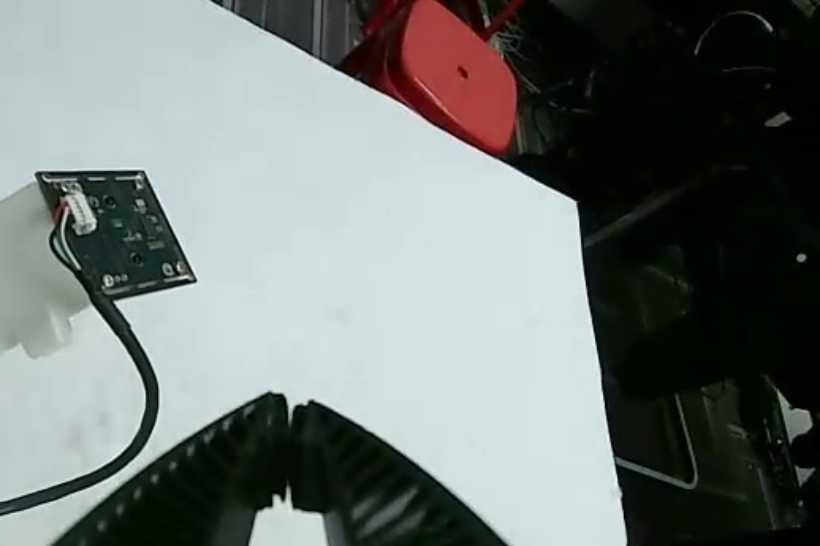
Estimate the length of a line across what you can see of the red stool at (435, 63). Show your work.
Physical span ≈ 28.8 cm
Edges: (383, 31), (514, 111)
Span in the image = √((514 - 383)² + (111 - 31)²) = 153 px
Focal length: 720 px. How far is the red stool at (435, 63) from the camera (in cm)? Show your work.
Distance from the camera = focal length × physical span / span in the image = 720 × 28.8 / 153 = 135.5 cm
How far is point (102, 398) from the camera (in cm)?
34.7
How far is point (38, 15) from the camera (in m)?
0.413
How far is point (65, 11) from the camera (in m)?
0.425
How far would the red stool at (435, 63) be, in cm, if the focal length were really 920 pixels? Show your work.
Distance from the camera = focal length × physical span / span in the image = 920 × 28.8 / 153 = 173.2 cm
